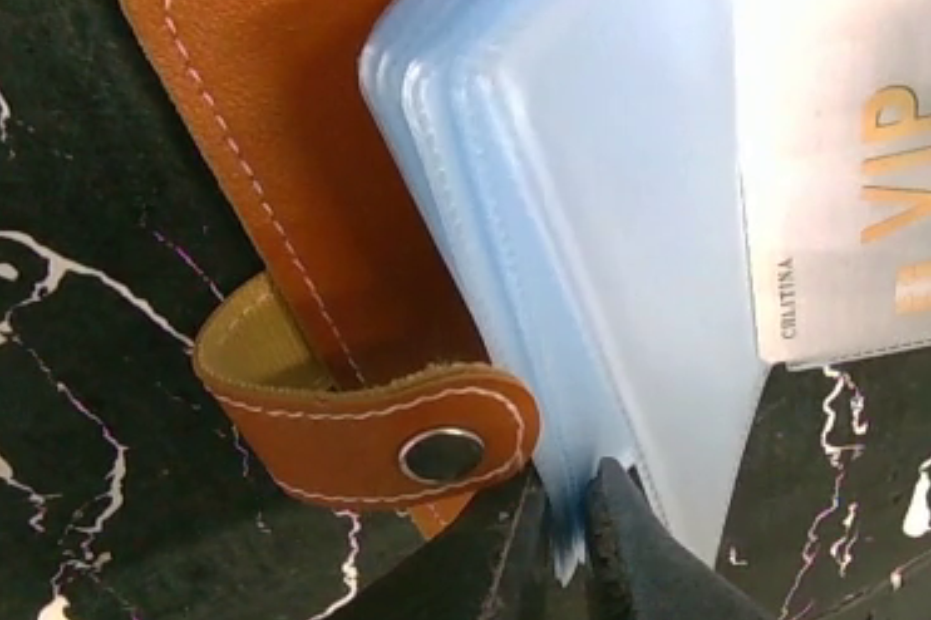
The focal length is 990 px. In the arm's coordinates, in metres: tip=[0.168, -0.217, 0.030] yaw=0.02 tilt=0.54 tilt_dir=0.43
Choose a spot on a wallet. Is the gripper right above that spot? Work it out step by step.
Wallet: at (347, 360)
Going straight down, the gripper lands at: (521, 408)
Error right in the image ≈ -0.028 m
Error up in the image ≈ 0.027 m
Image right, in the arm's axes = (cos(yaw), sin(yaw)) = (cos(0.02), sin(0.02)) = (1.000, 0.020)
Image up, in the arm's axes = (-sin(yaw), cos(yaw)) = (-0.020, 1.000)
Move = error right · image right + error up · image up = -0.028 · (1.000, 0.020) + 0.027 · (-0.020, 1.000) = (-0.029, 0.026) m
Target = tip + move = (0.168, -0.217) + (-0.029, 0.026) = (0.139, -0.191) m
Length of the move = √((-0.029)² + 0.026²) = 0.039 m
Lined up (within 0.02 m)? 0.039 ≥ 0.02, so no
